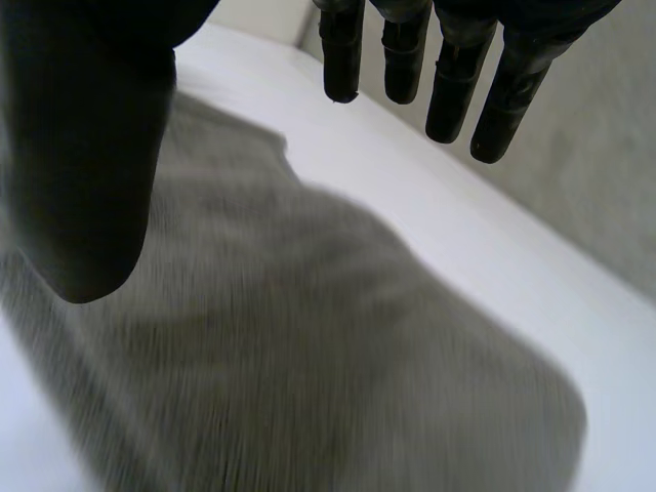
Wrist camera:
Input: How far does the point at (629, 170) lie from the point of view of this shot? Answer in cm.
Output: Roughly 53.9 centimetres from the viewpoint.
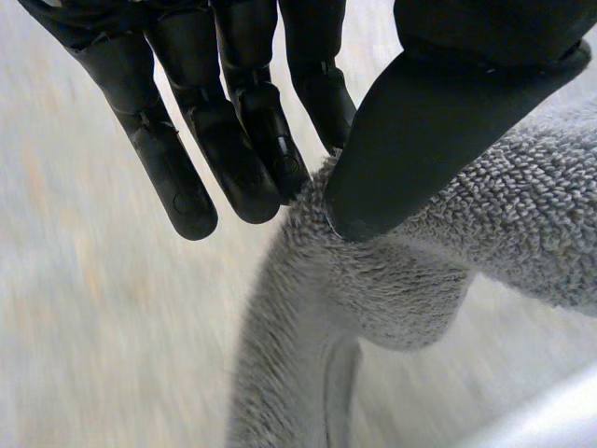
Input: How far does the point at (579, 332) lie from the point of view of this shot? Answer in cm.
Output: Roughly 70.2 centimetres from the viewpoint.
